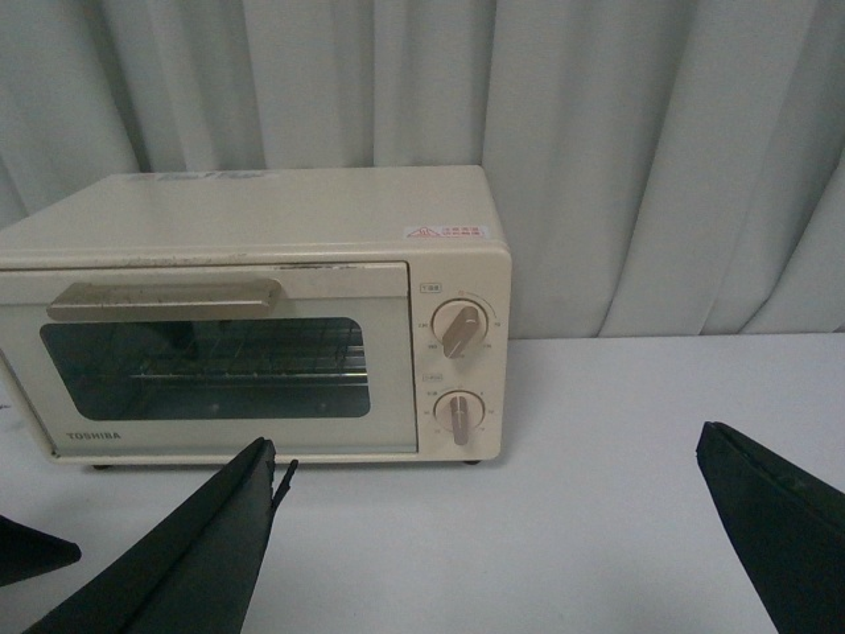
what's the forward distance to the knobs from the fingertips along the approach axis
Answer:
approx. 8.4 inches
